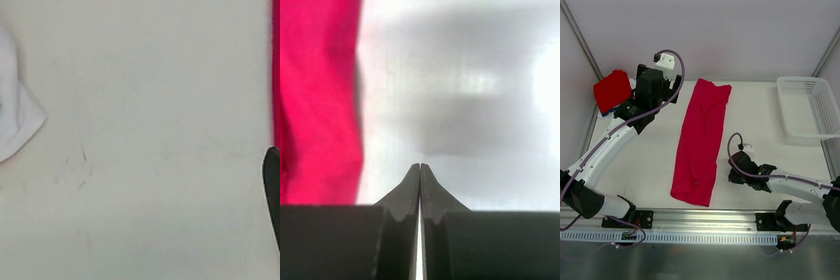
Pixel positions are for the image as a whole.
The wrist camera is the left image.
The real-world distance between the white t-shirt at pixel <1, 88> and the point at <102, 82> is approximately 105 millimeters.
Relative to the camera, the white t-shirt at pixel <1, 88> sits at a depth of 513 millimeters.
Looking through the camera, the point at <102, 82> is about 529 millimeters away.
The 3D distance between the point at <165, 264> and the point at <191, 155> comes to 103 millimeters.
